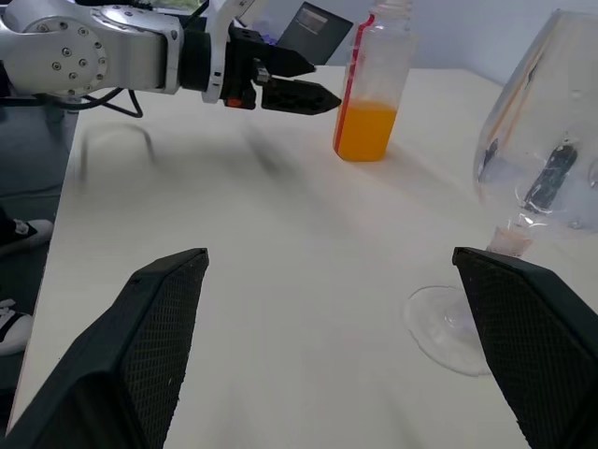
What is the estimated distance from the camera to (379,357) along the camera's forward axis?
0.212 metres

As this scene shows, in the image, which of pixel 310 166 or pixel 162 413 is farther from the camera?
pixel 310 166

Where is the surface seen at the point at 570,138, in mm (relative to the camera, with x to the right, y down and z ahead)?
(108, -35, 141)

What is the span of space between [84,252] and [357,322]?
7.63 inches

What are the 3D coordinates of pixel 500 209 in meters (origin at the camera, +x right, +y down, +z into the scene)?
(0.096, -0.008, 0.167)

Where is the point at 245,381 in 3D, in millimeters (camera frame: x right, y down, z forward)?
(-25, 80, 190)

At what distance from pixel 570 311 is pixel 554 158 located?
107 millimetres

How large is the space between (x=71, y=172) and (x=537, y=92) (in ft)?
1.156

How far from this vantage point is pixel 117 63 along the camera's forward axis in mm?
279

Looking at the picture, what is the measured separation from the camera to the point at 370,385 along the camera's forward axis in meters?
0.197

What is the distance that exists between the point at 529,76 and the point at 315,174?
243 mm

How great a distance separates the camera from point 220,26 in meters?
0.275

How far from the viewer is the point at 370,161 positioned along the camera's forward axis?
40.6cm

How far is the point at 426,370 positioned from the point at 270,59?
275 millimetres

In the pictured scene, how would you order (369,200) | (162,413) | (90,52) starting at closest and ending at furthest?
1. (162,413)
2. (90,52)
3. (369,200)

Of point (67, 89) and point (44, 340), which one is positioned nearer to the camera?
point (44, 340)

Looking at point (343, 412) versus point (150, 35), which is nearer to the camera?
point (343, 412)

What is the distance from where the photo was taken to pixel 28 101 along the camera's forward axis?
0.278m

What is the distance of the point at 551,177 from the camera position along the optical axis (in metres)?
0.149

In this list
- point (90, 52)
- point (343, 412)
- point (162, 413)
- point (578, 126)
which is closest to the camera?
point (162, 413)

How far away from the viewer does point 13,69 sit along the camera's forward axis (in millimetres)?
254

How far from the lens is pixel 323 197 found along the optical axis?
1.116 ft

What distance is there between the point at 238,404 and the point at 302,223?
0.159 metres
